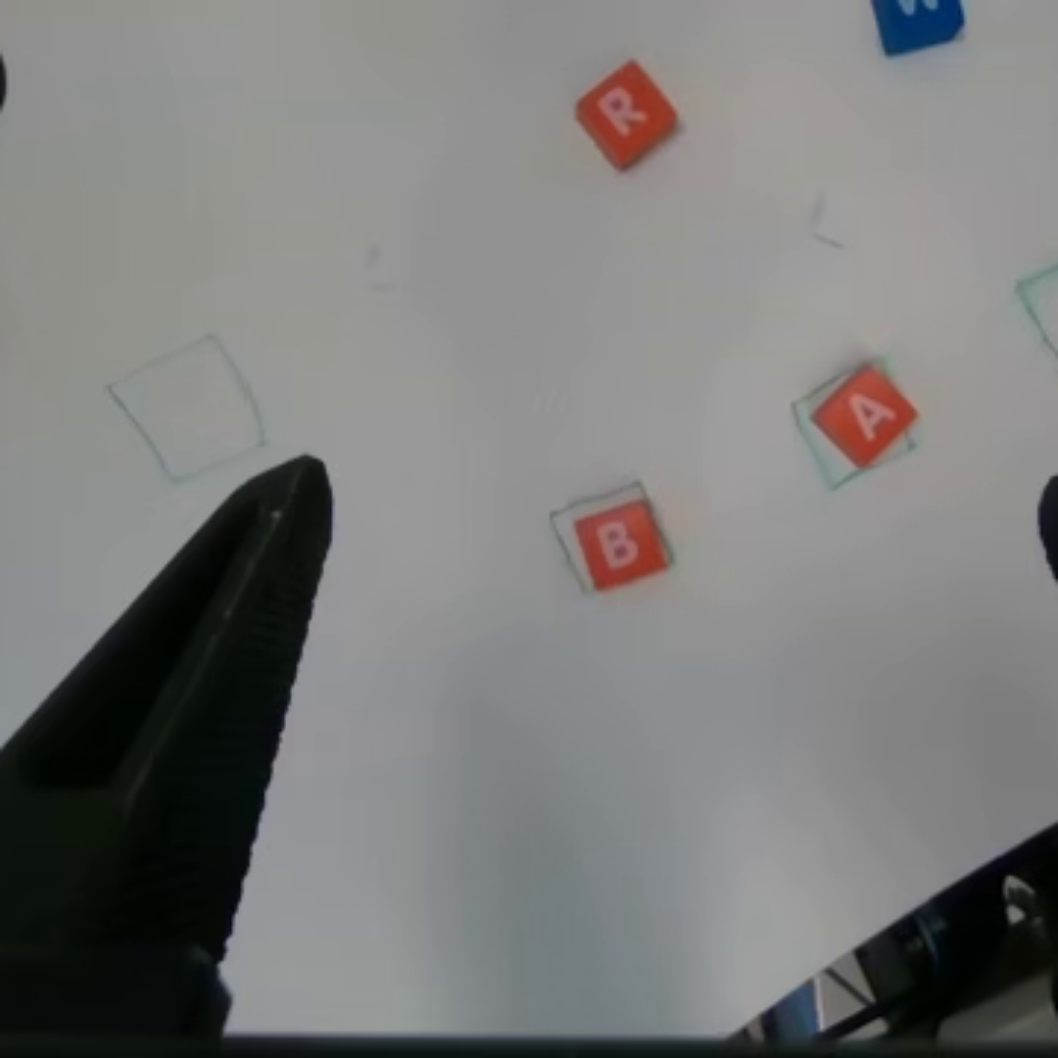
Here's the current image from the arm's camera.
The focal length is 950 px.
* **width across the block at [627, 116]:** 3.2 centimeters
